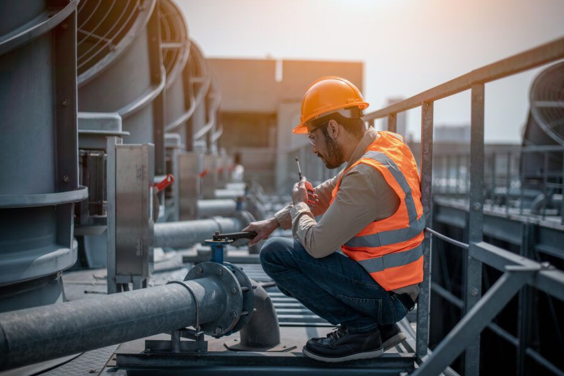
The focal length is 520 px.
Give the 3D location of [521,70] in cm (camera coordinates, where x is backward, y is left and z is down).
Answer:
(-157, -74, -36)

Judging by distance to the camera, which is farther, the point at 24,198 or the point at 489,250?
the point at 24,198

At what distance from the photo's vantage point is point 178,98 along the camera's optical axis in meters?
8.32

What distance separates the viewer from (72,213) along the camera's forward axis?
9.73 ft

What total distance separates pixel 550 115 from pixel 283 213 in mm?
11979

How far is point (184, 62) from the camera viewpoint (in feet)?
25.3

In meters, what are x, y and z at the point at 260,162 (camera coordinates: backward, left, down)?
(-24.69, 1.00, -1.20)

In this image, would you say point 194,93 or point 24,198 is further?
point 194,93

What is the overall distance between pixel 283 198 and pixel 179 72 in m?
7.13

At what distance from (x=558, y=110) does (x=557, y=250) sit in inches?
247

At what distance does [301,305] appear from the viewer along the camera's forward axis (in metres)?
3.72

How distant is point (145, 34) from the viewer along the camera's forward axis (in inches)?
208

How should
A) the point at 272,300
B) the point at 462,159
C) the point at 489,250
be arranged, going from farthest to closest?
the point at 462,159 > the point at 272,300 > the point at 489,250

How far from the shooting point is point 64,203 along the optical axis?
291 cm

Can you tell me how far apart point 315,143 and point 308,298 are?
793 mm

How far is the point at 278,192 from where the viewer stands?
18.8 metres

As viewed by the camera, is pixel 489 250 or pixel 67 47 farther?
pixel 67 47

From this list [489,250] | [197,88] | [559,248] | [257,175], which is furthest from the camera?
[257,175]

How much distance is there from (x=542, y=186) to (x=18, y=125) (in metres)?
12.0

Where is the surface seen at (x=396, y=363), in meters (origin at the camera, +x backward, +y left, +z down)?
(-2.55, -0.57, 0.88)

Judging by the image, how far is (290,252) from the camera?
2.52 meters

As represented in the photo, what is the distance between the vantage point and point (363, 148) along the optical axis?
98.9 inches

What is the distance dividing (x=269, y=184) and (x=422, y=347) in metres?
21.1
